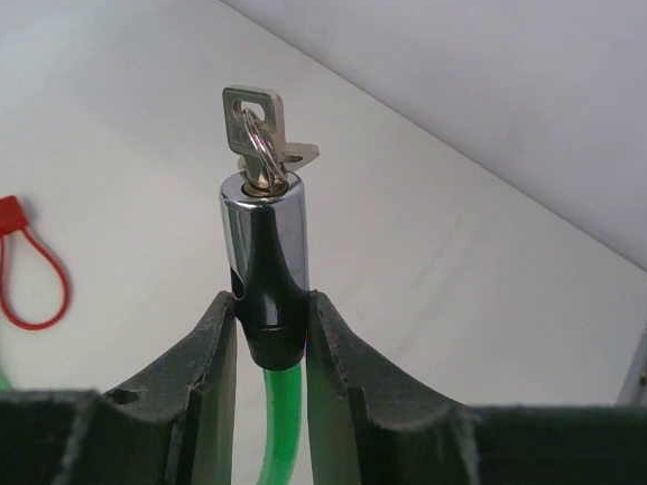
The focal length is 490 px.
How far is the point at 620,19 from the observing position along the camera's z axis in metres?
0.438

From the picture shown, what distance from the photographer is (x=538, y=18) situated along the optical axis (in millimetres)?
472

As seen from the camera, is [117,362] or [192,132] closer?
[117,362]

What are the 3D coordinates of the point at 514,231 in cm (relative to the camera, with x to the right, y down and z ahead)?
(21.7, -1.3, 57.5)

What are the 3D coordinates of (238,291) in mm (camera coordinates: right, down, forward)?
(-24, 13, 131)

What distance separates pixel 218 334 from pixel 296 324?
0.122 ft

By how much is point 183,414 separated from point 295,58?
25.12 inches

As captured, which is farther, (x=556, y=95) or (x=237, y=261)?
(x=556, y=95)

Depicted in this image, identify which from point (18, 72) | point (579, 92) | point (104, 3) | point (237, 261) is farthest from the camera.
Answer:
point (104, 3)

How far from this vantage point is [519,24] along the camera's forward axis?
0.484m

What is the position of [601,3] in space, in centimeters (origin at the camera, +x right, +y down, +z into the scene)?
(23.7, -20.5, 43.7)

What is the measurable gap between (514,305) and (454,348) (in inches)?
3.54

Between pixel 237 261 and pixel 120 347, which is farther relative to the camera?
pixel 120 347

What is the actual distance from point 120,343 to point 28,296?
0.100 meters

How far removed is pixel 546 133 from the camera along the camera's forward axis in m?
0.546

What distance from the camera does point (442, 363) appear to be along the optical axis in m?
0.481

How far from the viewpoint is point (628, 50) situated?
0.451 m

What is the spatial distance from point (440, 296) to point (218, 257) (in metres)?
0.233

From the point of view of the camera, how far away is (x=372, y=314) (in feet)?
1.609

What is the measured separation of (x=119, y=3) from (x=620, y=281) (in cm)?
71.1

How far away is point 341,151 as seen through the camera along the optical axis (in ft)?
1.906

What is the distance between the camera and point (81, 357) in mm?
412

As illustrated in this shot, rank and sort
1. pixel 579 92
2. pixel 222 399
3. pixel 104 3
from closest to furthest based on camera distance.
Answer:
1. pixel 222 399
2. pixel 579 92
3. pixel 104 3
